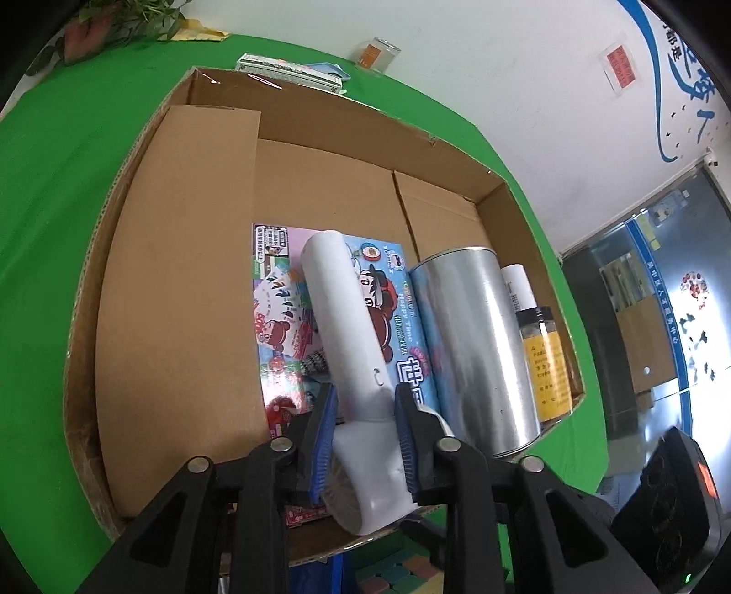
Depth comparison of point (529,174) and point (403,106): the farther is point (529,174).
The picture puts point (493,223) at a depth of 40.5 cm.
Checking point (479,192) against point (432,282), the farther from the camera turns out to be point (479,192).
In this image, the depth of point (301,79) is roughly 32.3 cm.
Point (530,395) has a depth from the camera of 18.7 cm.
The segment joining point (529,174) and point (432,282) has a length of 139.6 cm.
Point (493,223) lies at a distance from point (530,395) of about 31.5 cm.
